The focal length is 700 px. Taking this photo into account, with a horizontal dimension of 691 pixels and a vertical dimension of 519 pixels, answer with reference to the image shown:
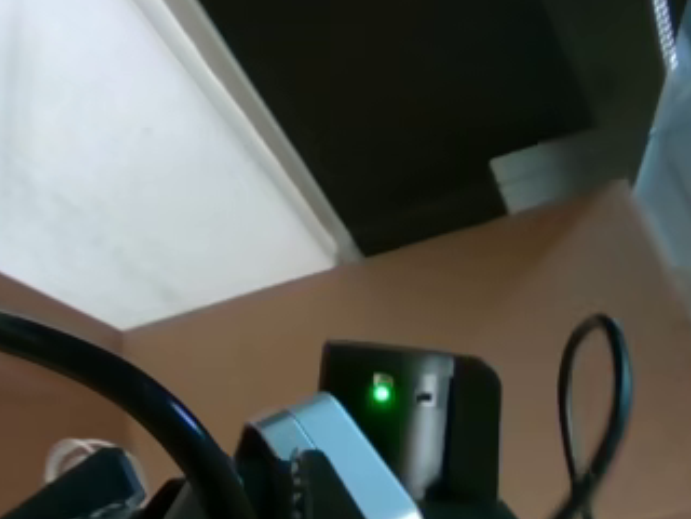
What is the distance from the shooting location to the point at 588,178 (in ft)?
3.436

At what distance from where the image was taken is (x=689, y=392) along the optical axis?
34.50 inches

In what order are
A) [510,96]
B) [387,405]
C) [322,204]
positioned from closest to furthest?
[387,405] → [510,96] → [322,204]

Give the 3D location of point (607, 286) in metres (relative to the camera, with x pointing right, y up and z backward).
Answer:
(0.330, -0.033, -0.937)

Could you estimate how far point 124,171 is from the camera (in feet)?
2.268

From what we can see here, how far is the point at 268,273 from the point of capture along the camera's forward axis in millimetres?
1010

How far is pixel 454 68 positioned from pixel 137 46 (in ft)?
1.272

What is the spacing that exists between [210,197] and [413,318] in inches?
13.78

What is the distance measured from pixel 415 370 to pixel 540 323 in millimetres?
730

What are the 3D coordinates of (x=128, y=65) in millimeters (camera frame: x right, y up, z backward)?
(-179, 159, -558)

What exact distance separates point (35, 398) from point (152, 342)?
26.5cm

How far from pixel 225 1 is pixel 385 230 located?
1.658ft

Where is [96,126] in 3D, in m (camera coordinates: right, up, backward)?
(-0.228, 0.121, -0.616)

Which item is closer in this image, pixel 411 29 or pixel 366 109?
pixel 411 29

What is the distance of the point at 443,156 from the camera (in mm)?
952

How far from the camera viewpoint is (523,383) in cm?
92.2

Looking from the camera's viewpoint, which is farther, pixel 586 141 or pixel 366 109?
pixel 586 141

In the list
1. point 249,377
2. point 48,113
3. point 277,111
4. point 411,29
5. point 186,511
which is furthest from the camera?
point 249,377

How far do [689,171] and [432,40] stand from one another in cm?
304.8

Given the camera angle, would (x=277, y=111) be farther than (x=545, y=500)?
No

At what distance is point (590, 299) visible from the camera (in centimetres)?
93.7

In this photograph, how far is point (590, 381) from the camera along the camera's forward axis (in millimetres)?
906

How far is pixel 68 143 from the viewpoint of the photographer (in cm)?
62.7
